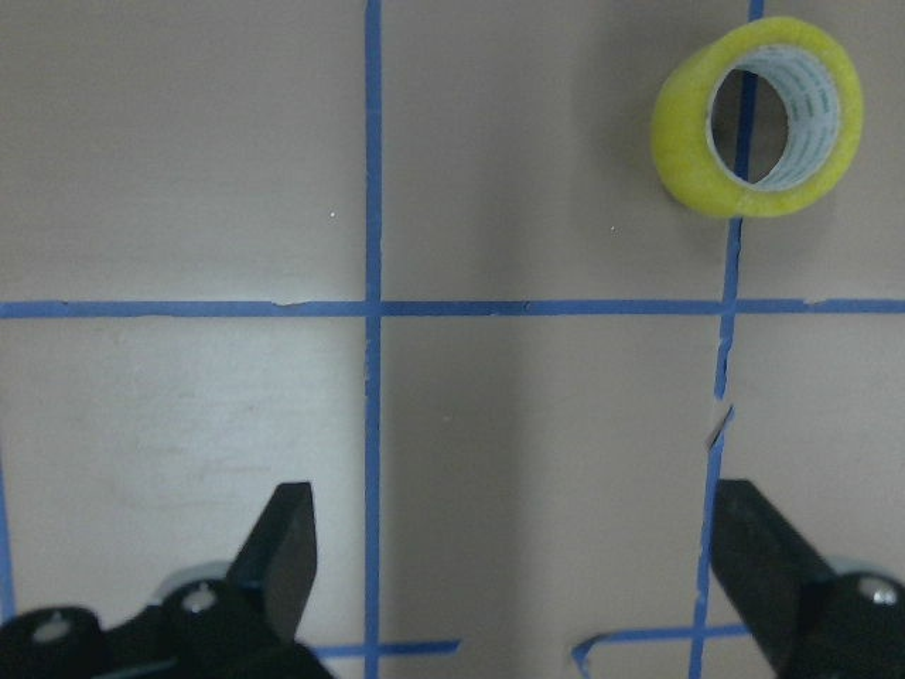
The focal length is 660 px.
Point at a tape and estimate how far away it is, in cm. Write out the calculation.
Position in the image: (809, 70)
Endpoints: (654, 117), (861, 117)
Apparent span = 861 - 654 = 207 px
Physical span ≈ 11.9 cm
Distance = focal length × physical span / apparent span = 660 × 11.9 / 207 = 37.9 cm
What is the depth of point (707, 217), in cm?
43.6
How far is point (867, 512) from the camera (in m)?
0.485
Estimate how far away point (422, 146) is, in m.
0.411
